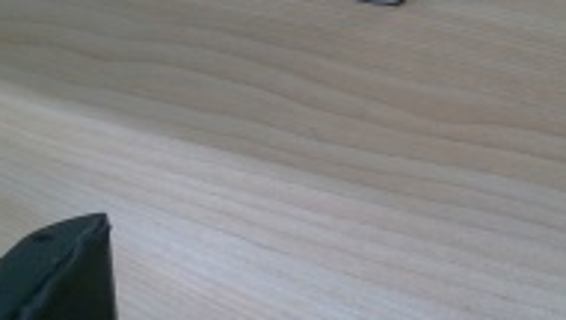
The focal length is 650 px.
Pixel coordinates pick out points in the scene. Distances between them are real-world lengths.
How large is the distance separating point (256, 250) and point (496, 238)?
6.8 cm

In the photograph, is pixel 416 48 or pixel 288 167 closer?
pixel 288 167

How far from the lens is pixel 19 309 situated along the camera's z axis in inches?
2.68

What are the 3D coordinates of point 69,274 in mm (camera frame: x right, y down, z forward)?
(-26, 14, 77)

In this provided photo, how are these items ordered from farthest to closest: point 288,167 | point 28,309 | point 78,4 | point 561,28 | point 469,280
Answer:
point 78,4 → point 561,28 → point 288,167 → point 469,280 → point 28,309

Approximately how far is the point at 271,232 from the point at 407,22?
0.11 m

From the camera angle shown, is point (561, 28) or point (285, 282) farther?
point (561, 28)

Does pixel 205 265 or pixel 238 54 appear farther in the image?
pixel 238 54

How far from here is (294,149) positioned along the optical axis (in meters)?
0.21

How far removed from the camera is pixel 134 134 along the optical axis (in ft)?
0.73

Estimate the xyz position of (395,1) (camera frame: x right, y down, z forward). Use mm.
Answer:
(45, -63, 260)

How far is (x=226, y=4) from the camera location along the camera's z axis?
0.28m

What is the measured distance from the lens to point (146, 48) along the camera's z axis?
260 millimetres

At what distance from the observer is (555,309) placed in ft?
0.53

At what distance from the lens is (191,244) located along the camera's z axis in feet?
0.62

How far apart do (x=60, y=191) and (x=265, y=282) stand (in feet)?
0.26

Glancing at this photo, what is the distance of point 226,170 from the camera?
0.21m

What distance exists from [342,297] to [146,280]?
55 millimetres

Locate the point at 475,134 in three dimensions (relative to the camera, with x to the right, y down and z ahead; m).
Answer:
(0.062, -0.008, 0.206)

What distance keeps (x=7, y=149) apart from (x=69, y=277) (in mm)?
165

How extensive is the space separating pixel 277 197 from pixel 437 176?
4.9 centimetres

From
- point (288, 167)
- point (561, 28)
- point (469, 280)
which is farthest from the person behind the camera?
point (561, 28)

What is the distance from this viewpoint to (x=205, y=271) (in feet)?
0.59
